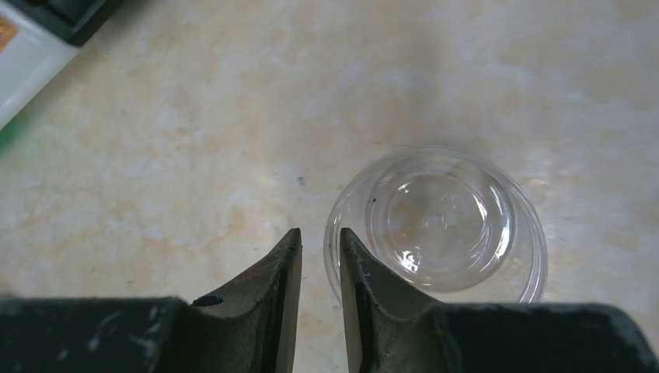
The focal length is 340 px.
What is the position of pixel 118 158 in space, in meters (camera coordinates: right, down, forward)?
(-0.168, -0.024, 0.265)

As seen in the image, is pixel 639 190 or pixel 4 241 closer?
pixel 639 190

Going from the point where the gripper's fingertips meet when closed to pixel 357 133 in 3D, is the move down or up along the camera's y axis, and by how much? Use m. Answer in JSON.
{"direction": "up", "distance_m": 0.052}

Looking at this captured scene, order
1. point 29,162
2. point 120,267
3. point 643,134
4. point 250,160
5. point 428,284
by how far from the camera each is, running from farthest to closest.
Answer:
point 29,162 > point 120,267 > point 250,160 > point 428,284 > point 643,134

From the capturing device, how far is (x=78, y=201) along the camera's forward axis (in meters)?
0.289

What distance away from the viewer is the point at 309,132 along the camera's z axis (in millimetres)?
204

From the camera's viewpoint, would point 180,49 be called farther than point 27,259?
No

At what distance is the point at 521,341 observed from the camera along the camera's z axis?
0.032 meters

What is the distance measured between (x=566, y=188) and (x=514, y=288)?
0.057 metres

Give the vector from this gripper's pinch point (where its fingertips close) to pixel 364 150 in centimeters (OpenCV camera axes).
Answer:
(2.4, -4.3, 4.4)

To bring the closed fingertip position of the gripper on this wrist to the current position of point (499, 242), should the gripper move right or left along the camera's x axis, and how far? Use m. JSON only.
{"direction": "right", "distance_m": 0.092}

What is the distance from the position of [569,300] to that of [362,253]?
4.99 inches

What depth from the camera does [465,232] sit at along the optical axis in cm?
17.9

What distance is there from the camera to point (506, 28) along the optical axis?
16.1cm

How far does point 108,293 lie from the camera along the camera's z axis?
11.45 inches

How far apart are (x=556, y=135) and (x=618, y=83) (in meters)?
0.032

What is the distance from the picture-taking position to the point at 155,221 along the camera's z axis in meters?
0.259

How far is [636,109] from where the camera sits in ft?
0.482

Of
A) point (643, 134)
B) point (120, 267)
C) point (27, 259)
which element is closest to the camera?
point (643, 134)

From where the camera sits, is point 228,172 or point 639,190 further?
point 228,172

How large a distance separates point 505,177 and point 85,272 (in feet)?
1.125

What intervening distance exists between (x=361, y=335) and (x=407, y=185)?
119mm

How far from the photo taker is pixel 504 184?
6.68 inches

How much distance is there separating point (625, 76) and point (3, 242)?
512mm

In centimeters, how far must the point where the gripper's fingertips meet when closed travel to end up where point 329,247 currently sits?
6.2

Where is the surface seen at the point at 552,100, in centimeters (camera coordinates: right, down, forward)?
(10.6, -4.2, 15.8)

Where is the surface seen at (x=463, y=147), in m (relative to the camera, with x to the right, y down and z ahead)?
(0.070, -0.022, 0.174)
